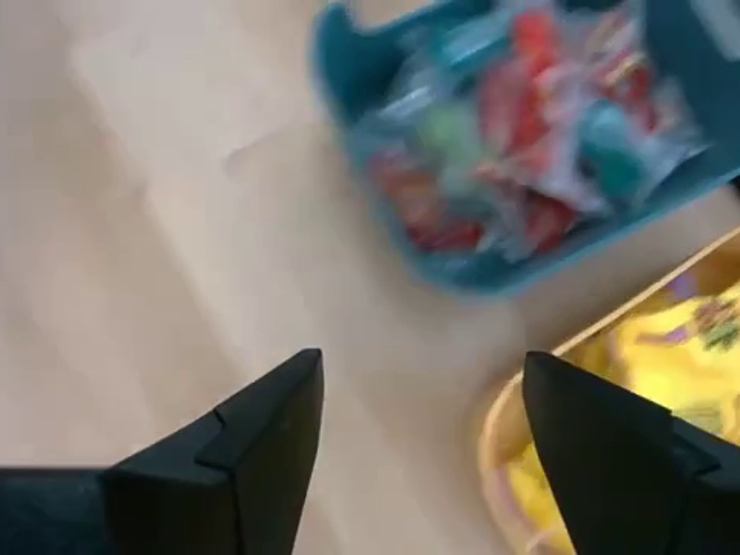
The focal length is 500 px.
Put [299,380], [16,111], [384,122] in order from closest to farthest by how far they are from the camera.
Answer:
[299,380] < [384,122] < [16,111]

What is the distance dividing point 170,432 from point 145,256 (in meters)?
0.09

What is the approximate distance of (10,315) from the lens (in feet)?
0.85

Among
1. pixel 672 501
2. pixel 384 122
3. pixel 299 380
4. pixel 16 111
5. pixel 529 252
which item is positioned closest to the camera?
pixel 672 501

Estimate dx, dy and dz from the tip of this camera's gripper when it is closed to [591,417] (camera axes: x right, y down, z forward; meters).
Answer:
(0.022, 0.003, -0.031)

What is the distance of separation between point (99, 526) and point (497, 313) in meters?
0.25

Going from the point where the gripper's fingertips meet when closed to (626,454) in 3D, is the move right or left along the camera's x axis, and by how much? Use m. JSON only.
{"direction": "right", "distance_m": 0.023}

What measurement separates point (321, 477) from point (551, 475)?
0.594 feet

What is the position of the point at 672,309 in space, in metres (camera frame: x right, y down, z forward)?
(0.139, 0.014, 0.224)

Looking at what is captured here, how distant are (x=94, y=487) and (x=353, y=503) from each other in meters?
0.24

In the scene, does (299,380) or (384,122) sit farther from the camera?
(384,122)

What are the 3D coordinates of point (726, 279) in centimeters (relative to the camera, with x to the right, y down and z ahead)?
(18.1, 0.1, 24.7)

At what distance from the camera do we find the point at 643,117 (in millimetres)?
247

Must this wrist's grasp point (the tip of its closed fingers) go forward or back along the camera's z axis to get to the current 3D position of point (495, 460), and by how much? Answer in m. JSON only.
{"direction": "forward", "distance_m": 0.129}

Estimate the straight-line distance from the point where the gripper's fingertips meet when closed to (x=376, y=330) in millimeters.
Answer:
157

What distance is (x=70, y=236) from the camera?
26.8cm

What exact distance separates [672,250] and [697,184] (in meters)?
0.09

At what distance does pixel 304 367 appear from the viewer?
9.4 cm

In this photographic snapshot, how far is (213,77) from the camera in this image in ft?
0.94

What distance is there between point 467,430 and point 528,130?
15.2cm

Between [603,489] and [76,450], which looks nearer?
[603,489]

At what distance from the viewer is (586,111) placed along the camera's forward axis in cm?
23.2

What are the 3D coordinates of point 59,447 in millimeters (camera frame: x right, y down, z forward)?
(-154, 84, 250)

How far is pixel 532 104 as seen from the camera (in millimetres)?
229

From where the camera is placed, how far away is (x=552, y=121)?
22.6cm

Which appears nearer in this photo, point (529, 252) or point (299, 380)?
point (299, 380)

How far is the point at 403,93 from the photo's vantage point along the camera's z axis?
0.25 m
